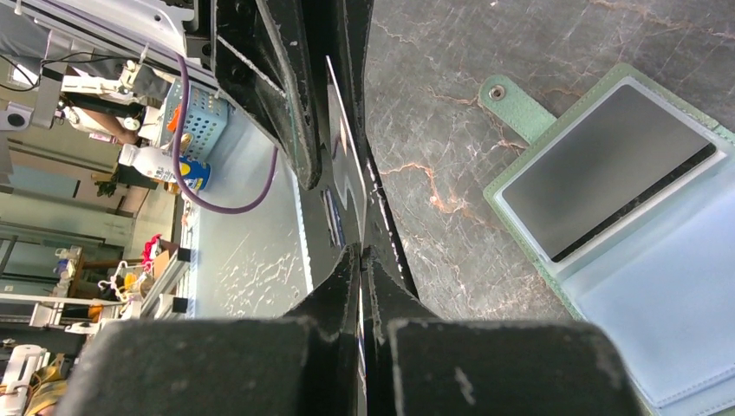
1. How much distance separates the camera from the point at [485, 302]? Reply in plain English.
The point at [485, 302] has a depth from the camera of 23.5 centimeters.
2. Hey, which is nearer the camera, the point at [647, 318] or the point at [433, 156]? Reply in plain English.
Of the point at [433, 156] and the point at [647, 318], the one nearer the lens is the point at [647, 318].
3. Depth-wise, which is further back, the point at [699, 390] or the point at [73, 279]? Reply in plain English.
Between the point at [699, 390] and the point at [73, 279], the one lying at greater depth is the point at [73, 279].
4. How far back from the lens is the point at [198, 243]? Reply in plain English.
From where the picture was taken, the point at [198, 243] is about 73.2 centimeters away.
